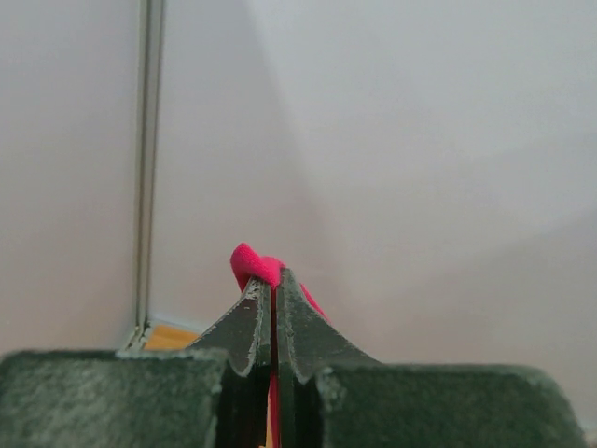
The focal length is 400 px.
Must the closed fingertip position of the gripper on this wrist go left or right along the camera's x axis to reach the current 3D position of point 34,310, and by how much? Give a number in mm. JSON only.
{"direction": "left", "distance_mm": 338}

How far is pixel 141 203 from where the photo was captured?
770 mm

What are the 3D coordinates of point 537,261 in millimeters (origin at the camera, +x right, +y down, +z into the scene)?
(448, 71, 773)

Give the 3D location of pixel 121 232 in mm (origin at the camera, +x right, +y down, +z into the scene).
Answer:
(-326, 16, 726)

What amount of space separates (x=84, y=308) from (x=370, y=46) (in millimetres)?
620

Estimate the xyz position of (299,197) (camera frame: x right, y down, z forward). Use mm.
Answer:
(1, -49, 755)

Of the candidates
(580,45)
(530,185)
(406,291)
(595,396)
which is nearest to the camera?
(580,45)

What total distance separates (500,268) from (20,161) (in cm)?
79.5

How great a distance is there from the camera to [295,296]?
11.0cm

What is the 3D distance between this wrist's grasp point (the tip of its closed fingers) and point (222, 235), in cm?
67.8

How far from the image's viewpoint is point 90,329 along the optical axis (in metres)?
0.69

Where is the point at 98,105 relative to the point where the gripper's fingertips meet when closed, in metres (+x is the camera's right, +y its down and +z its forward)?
(-0.271, -0.184, 0.400)

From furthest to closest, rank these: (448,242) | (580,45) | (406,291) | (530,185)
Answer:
(406,291), (448,242), (530,185), (580,45)

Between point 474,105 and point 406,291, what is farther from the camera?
point 406,291

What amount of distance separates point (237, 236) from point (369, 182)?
0.924 feet

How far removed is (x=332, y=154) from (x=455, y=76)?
22.5 cm

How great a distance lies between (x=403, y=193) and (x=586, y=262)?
36.9cm

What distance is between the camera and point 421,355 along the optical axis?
91.2 centimetres

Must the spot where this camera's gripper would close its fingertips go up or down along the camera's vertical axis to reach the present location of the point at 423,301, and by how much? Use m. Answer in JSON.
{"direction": "down", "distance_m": 0.142}

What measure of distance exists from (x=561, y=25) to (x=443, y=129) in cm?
20.4

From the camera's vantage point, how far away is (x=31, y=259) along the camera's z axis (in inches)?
18.83

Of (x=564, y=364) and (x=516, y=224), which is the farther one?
(x=564, y=364)

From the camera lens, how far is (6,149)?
395 mm

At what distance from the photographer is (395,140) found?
0.69m

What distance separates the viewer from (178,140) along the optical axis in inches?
28.36

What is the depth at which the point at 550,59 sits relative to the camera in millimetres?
609

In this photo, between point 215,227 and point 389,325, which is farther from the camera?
point 389,325
